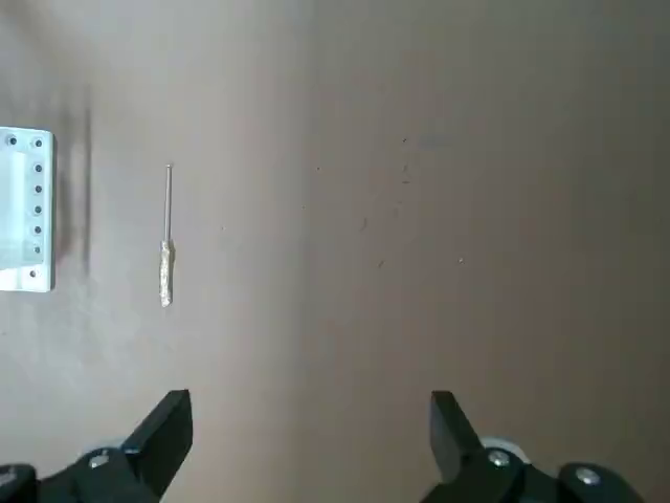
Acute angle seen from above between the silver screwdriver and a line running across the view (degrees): 88°
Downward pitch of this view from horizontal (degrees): 85°
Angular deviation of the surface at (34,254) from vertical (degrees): 85°
